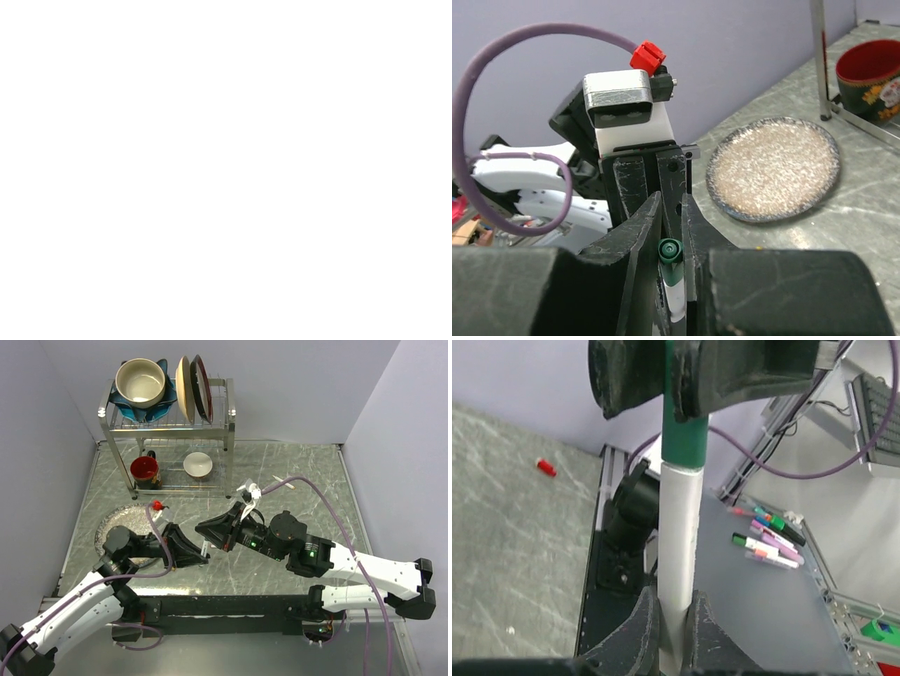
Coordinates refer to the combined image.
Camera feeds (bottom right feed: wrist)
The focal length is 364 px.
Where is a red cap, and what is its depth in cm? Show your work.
Location: (546, 466)
Edges: (537, 460), (556, 475)
Size in the image = √((556 - 537)² + (475 - 460)²) = 24 px
Actual size ≈ 3.9 cm
Distance = focal length · actual size / size in the image = 364 · 3.9 / 24 = 59.1 cm
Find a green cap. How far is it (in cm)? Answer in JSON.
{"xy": [682, 433], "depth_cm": 8.6}
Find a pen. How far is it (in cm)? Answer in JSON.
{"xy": [678, 534], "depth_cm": 10.4}
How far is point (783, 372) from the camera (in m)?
0.113
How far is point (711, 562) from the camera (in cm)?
67.1
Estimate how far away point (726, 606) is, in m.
0.607
